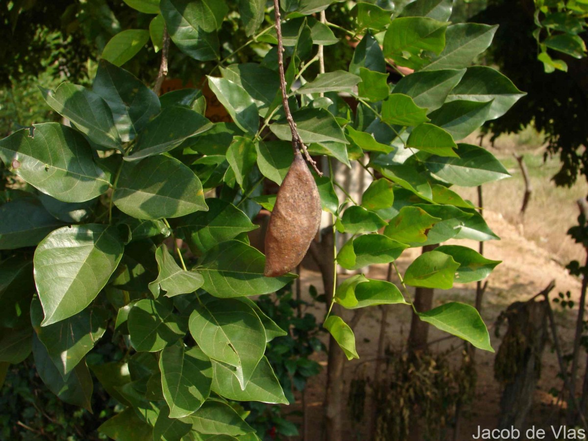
> For a 1.5 in opening, is the brown seed pod at pixel 293,220 narrow enough? Return JSON.
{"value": true}
> Roughly how long would you say the brown seed pod at pixel 293,220 is? [inches] Return JSON.
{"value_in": 2.8}
> Let's figure out how wide the green leaf at pixel 74,268 is. [inches] Return JSON.
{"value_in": 1.9}
> What's the distance from my viewpoint to the brown seed pod at pixel 293,220? [inches] Return JSON.
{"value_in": 19.8}
> What is the longest measurement of the green leaf at pixel 74,268? [inches] Return JSON.
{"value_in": 2.9}
